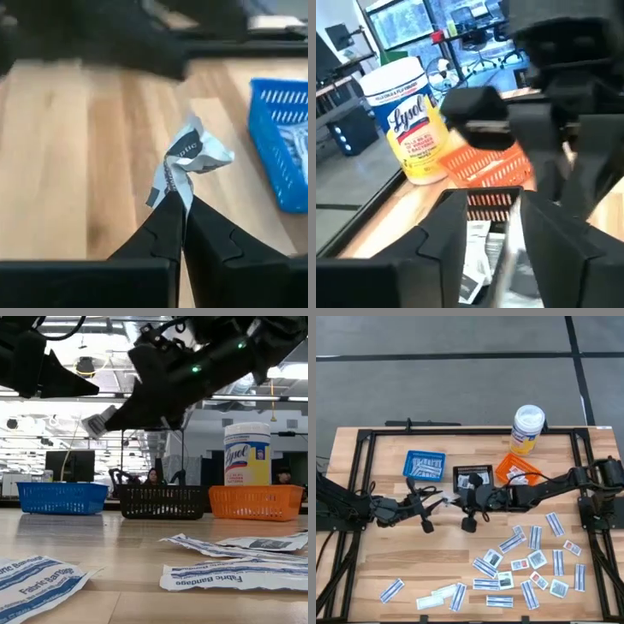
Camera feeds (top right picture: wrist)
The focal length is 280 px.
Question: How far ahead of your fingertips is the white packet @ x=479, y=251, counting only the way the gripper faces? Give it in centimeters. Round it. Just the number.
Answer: 16

